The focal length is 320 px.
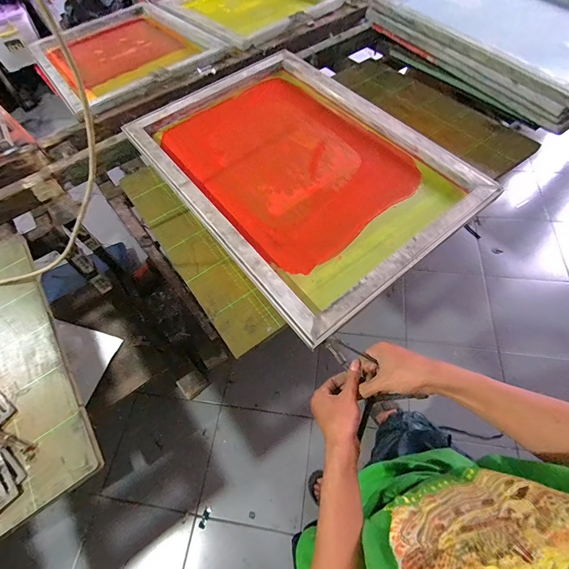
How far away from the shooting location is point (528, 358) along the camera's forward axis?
5.159 ft

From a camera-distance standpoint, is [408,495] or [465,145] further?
[465,145]

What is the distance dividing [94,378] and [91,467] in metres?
0.927

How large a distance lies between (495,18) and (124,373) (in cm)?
186.3

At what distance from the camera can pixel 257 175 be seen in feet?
2.525

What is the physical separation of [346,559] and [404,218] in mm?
575

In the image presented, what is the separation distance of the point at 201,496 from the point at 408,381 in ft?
4.082

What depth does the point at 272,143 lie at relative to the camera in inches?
32.53

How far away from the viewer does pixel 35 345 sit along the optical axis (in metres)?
0.632

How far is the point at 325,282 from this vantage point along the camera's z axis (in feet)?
2.008

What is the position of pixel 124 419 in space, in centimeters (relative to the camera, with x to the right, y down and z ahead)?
(-68.7, 57.9, 138.3)

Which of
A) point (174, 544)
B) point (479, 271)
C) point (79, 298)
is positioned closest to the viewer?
point (174, 544)

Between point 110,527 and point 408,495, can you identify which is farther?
point 110,527

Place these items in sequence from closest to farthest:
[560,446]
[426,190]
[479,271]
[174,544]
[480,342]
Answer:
1. [560,446]
2. [426,190]
3. [174,544]
4. [480,342]
5. [479,271]

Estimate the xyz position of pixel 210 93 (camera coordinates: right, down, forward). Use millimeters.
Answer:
(-210, -540, 912)

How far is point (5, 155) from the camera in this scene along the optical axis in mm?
885

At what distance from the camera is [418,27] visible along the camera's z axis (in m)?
0.959

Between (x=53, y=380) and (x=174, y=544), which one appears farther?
(x=174, y=544)

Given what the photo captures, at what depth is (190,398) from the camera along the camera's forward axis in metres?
1.478

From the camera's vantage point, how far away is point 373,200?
0.708m

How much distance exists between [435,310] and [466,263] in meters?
0.377

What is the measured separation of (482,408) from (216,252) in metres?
0.547

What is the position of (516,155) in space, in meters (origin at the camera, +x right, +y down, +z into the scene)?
(0.627, -0.349, 0.872)
